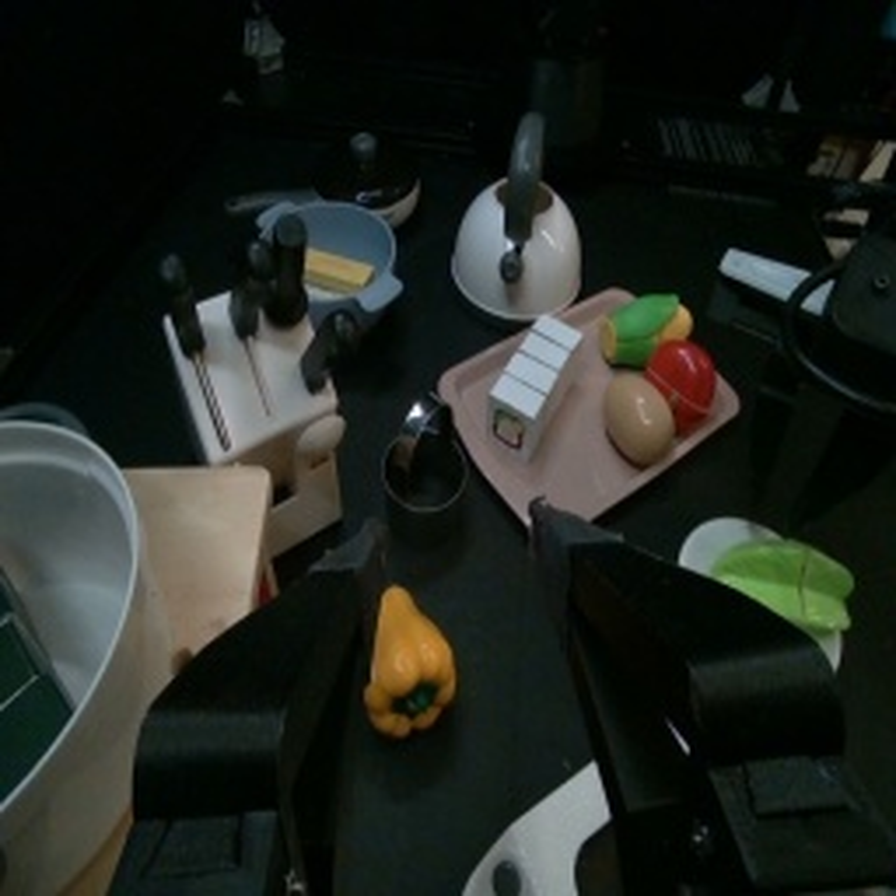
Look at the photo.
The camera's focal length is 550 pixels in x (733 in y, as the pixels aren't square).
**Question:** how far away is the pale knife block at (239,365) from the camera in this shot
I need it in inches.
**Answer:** 11.0 inches

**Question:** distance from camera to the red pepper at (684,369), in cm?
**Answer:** 41.4 centimetres

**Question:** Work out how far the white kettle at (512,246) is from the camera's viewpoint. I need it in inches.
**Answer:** 18.3 inches

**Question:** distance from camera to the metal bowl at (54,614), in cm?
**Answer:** 20.6 centimetres

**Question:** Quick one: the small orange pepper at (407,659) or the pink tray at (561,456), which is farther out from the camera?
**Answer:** the pink tray

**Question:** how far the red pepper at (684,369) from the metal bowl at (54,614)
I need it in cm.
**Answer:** 39.9 centimetres

